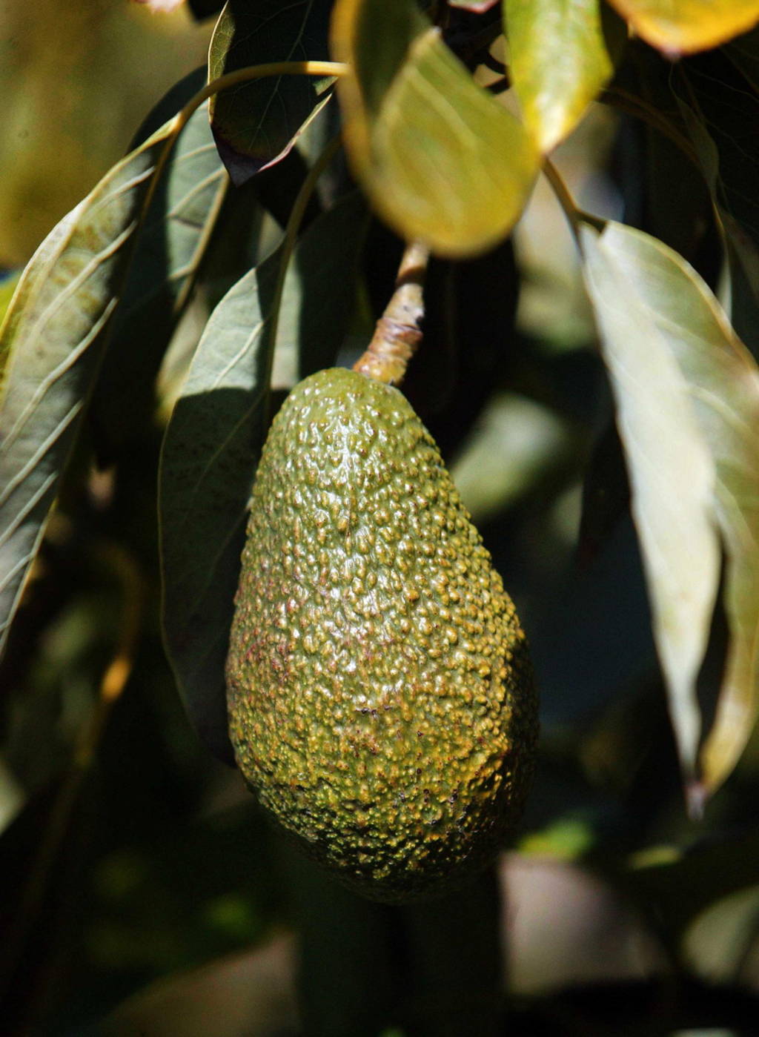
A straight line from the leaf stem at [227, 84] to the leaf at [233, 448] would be 7.5 centimeters long.
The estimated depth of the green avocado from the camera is 28.8 centimeters.
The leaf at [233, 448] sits 33.2 centimeters from the camera.
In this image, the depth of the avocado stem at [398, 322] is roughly 32.0 centimeters.
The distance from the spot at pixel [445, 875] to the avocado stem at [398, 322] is 11.1 centimeters.
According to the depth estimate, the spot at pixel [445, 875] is 29.5 centimeters from the camera.
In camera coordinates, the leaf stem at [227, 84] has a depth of 30.0 centimeters.
